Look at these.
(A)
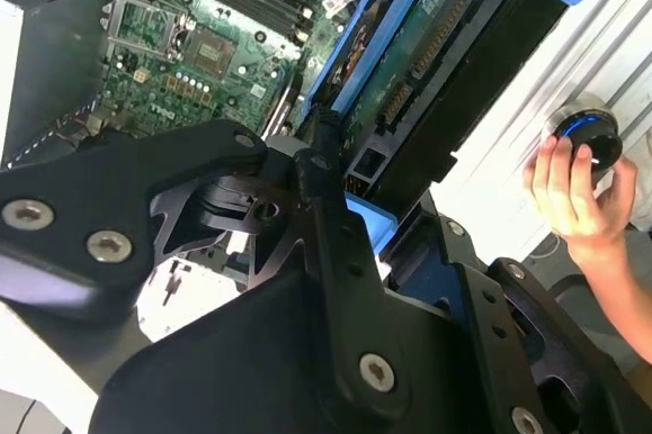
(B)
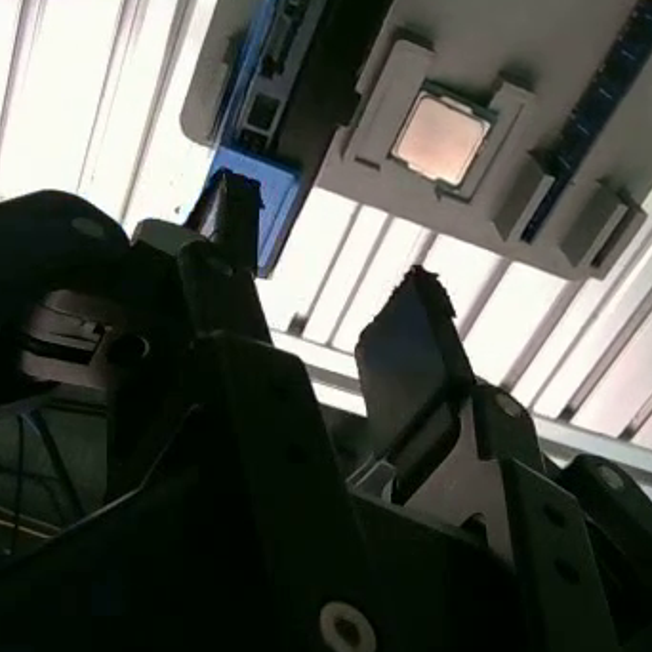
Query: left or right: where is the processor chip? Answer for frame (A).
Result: left
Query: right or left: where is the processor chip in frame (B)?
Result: right
